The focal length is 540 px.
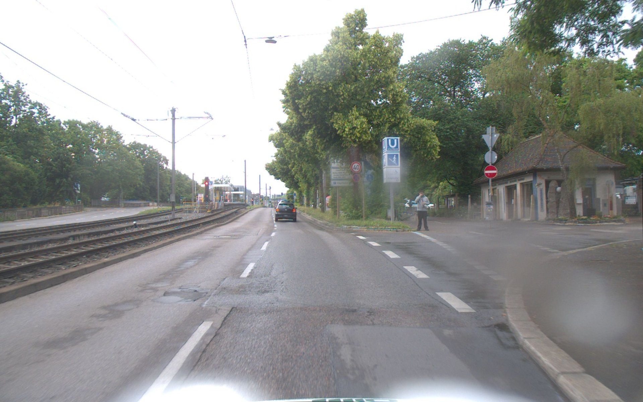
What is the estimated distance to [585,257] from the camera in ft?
39.2

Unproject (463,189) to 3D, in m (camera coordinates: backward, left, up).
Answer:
(-50.83, -12.87, 0.76)

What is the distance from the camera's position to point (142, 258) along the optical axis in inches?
516

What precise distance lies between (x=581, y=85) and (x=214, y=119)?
24942 mm

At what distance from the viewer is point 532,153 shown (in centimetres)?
3721

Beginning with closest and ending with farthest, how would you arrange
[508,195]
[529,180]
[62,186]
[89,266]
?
[89,266] < [529,180] < [508,195] < [62,186]

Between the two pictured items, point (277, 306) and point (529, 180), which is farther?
point (529, 180)

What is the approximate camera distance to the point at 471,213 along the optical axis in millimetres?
45769

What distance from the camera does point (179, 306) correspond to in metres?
7.57

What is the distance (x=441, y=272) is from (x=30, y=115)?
72887mm

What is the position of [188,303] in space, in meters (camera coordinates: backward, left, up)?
(-7.90, 2.02, -1.46)

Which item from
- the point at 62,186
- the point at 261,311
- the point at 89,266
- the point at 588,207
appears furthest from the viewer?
the point at 62,186

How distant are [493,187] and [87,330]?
128 ft

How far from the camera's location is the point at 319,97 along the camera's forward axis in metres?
31.5

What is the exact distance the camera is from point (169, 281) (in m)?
9.67

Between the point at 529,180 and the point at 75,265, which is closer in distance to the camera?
the point at 75,265

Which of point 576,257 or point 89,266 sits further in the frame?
point 576,257

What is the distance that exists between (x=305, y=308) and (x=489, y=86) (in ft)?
90.8

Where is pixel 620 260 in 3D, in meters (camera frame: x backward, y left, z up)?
(-11.11, -6.04, -1.23)

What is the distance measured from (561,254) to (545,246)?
7.66 ft

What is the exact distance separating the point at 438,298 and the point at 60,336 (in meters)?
5.26

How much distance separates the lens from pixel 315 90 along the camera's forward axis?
101 ft

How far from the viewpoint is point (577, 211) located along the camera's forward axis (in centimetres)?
3453
